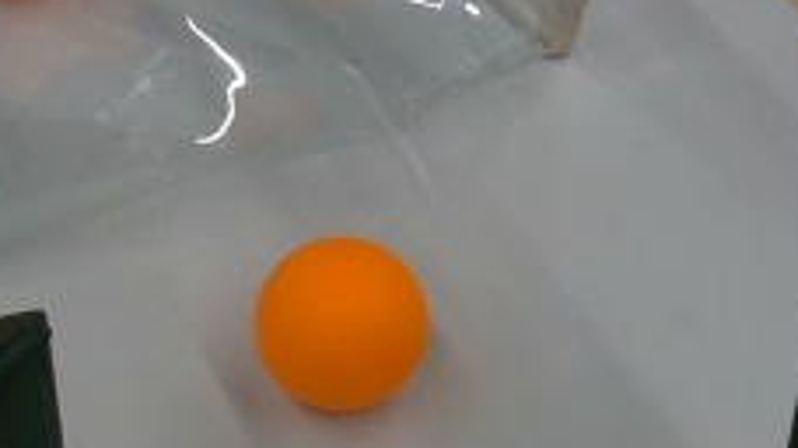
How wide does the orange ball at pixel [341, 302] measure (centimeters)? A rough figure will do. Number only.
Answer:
4
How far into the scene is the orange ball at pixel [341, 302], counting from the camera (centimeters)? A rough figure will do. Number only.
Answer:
16
